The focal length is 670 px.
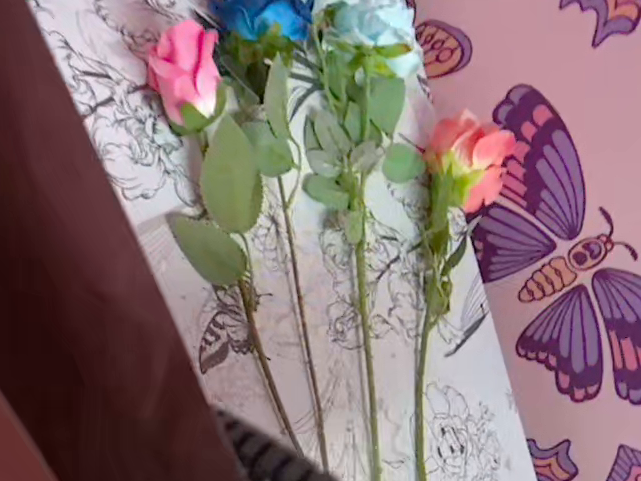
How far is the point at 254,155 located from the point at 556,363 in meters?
0.42

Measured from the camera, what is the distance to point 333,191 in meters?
0.58

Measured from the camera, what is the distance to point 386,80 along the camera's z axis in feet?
2.08

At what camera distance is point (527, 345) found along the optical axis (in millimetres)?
786

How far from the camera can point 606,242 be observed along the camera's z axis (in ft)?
2.46

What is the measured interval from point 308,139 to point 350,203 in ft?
0.19

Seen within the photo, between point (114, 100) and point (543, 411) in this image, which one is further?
point (543, 411)

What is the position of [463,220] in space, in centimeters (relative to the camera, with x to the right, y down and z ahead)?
(12.8, -1.3, 76.3)

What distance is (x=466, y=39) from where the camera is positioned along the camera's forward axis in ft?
2.70

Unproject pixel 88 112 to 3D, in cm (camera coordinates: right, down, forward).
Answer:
(-14.2, -7.5, 41.0)

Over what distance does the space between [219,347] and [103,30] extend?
20.6 centimetres

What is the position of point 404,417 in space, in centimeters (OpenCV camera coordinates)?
(6.2, 13.4, 57.6)

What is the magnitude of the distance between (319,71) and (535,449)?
0.43m

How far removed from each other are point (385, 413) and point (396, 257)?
0.14 m

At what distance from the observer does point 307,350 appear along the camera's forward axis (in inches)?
19.90

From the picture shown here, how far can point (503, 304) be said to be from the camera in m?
0.80

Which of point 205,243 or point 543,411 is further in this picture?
point 543,411

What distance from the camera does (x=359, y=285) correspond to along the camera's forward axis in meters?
0.57

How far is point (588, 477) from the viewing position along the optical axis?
754 millimetres

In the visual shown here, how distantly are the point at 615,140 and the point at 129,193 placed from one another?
496 millimetres
